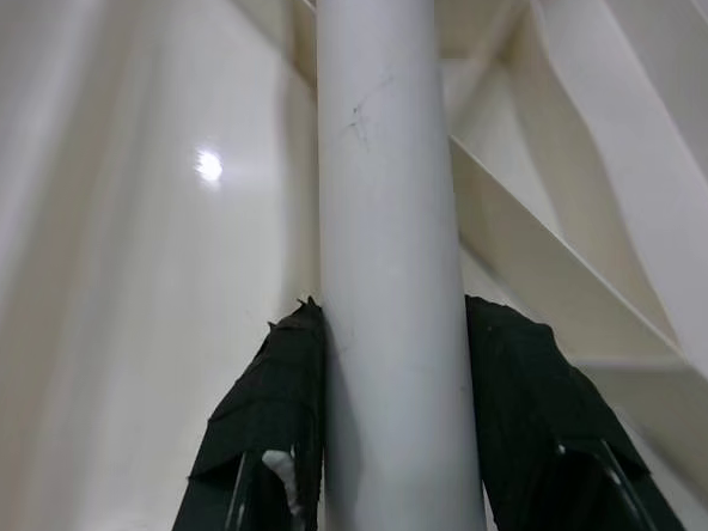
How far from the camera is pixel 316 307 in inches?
3.88

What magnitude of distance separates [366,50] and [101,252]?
10.9 cm

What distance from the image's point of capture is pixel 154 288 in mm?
154

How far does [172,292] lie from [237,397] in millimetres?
93

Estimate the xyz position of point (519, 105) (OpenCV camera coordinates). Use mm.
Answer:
(69, -66, 201)

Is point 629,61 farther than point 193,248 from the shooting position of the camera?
Yes

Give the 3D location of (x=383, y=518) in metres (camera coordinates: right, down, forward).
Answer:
(0.004, 0.038, 0.073)

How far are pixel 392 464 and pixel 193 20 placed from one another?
0.700 feet

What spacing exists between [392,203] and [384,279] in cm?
1.5

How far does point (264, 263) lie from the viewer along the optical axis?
157 mm

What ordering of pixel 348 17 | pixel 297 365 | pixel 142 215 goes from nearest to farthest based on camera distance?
pixel 297 365 → pixel 348 17 → pixel 142 215

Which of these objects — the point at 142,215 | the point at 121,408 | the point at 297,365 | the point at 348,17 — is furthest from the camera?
the point at 142,215

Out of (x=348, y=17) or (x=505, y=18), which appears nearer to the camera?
(x=348, y=17)

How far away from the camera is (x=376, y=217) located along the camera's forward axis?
0.300 ft

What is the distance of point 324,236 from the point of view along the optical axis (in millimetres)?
99

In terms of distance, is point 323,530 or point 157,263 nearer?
point 323,530

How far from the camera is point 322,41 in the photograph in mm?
111

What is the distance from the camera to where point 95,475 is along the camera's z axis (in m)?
0.127

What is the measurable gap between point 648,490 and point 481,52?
189 millimetres

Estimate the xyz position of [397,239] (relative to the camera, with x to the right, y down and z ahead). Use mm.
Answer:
(8, -5, 89)

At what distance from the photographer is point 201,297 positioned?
0.153 metres

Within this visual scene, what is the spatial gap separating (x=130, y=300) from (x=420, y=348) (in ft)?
0.346

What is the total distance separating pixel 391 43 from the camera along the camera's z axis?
0.102 m
